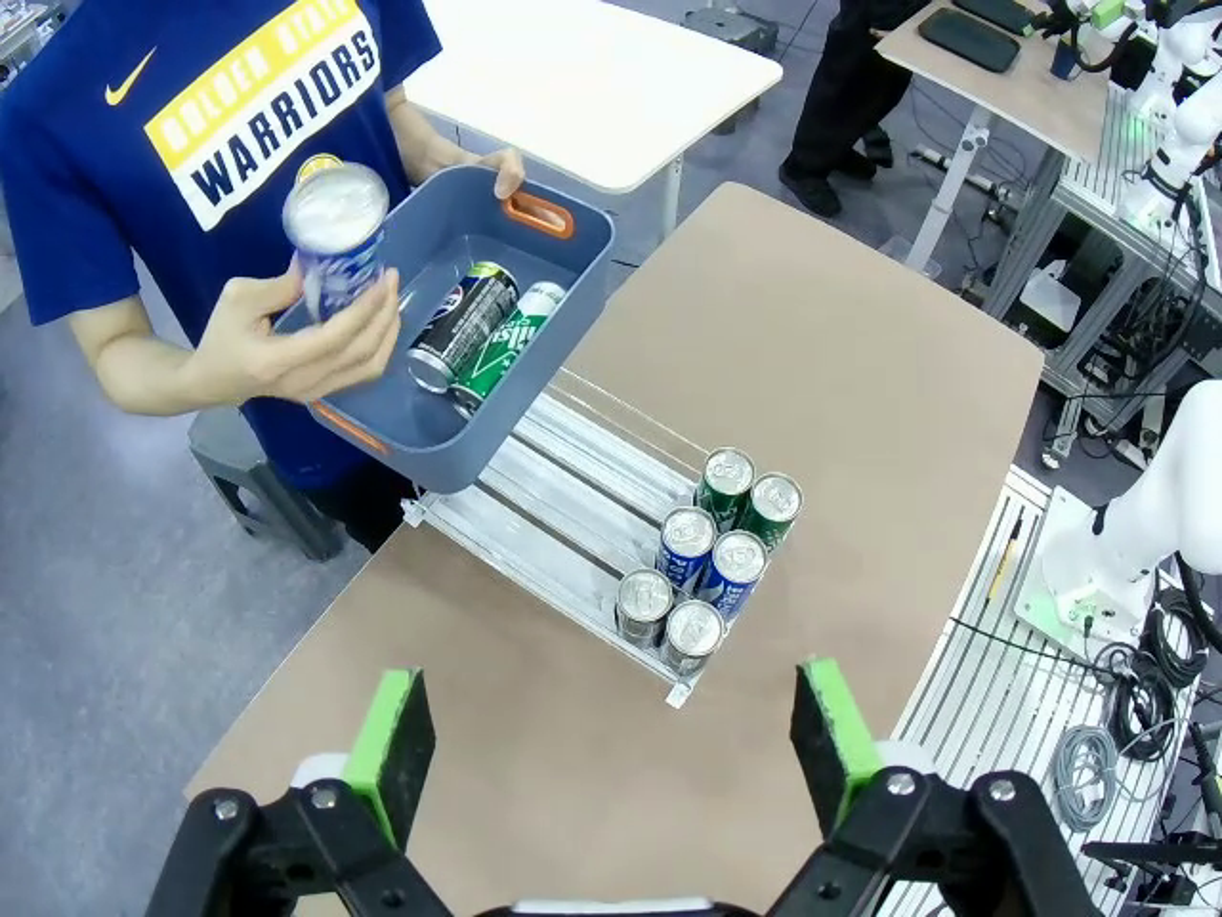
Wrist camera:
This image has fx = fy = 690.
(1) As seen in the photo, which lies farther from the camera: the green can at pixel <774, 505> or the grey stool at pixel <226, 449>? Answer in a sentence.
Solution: Between the grey stool at pixel <226, 449> and the green can at pixel <774, 505>, the one that lies farther from the camera is the grey stool.
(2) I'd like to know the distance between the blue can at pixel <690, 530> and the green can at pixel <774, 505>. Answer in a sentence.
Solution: As the crow flies, the blue can at pixel <690, 530> to the green can at pixel <774, 505> is 8.6cm.
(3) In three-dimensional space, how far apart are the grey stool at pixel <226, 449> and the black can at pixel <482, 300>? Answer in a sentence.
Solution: Measured in 3D, the distance from the grey stool at pixel <226, 449> to the black can at pixel <482, 300> is 109.3cm.
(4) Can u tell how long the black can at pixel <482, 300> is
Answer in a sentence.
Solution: In real life, the black can at pixel <482, 300> is about 12.1cm long.
